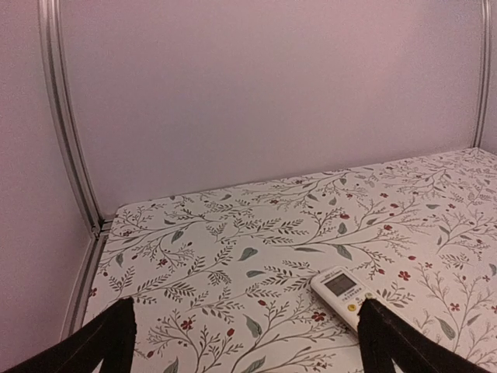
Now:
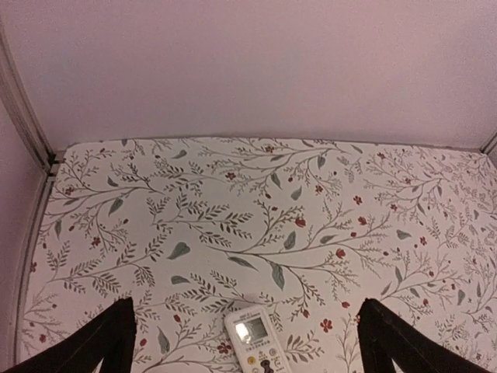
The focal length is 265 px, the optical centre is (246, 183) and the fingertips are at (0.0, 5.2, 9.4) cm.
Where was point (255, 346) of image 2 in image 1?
[350, 295]
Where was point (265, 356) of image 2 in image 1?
[363, 300]
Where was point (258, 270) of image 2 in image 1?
[324, 251]
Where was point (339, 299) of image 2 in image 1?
[404, 255]
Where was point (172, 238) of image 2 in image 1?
[238, 247]
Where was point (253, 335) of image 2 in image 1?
[343, 290]
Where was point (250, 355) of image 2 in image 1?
[348, 304]
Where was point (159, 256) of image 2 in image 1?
[230, 260]
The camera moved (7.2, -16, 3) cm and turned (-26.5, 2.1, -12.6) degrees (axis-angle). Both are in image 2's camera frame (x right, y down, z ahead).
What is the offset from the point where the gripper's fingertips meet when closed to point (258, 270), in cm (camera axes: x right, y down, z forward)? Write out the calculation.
Match in image 1: (324, 251)
Lens distortion: small
Without the rotation = (324, 251) rotated by (26.5, -2.1, 12.6) degrees = (309, 141)
Disparity in y = 141 - 270 = -129 px
Pixels from centre = 141 - 183 = -42 px
Depth = (focal length · move down - pixels from centre · move ahead) / disparity = (265 · (-16) - (-42) · 3) / (-129) = (-4240 - (-126)) / (-129) = -4114 / (-129) = 31.9 cm
Right of the camera ≈ 1.6 cm
Down from the camera ≈ 10.9 cm
Offset = (right, down, depth) - fingertips = (1.6, 10.9, 31.9) - (0.0, 5.2, 9.4) = (1.6, 5.7, 22.5) cm
Between the fingers? no
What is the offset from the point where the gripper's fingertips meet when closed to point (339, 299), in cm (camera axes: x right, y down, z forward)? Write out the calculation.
Match in image 1: (404, 255)
Lens distortion: large, but it has little effect on this depth
Without the rotation = (404, 255) rotated by (26.5, -2.1, 12.6) degrees = (380, 161)
Disparity in y = 161 - 299 = -138 px
Pixels from centre = 161 - 183 = -22 px
Depth = (focal length · move down - pixels from centre · move ahead) / disparity = (265 · (-16) - (-22) · 3) / (-138) = (-4240 - (-66)) / (-138) = -4174 / (-138) = 30.2 cm
Right of the camera ≈ 11.9 cm
Down from the camera ≈ 14.8 cm
Offset = (right, down, depth) - fingertips = (11.9, 14.8, 30.2) - (0.0, 5.2, 9.4) = (11.9, 9.6, 20.8) cm
Between the fingers? no
